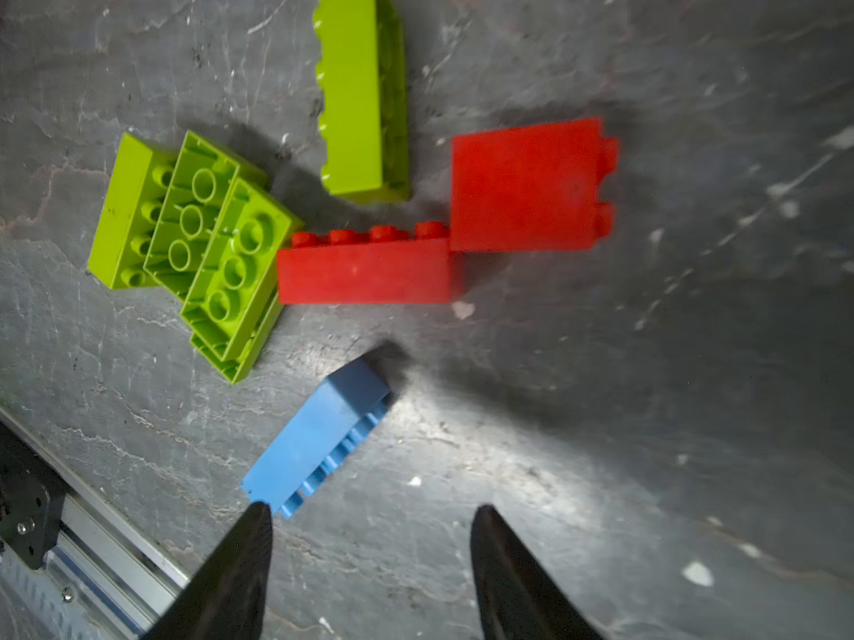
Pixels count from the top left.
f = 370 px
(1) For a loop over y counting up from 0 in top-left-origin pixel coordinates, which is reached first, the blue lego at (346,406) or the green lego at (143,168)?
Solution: The green lego.
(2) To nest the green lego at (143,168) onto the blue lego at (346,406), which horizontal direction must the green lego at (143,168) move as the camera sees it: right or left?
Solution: Right.
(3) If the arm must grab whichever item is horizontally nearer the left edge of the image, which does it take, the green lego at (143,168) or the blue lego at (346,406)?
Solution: The green lego.
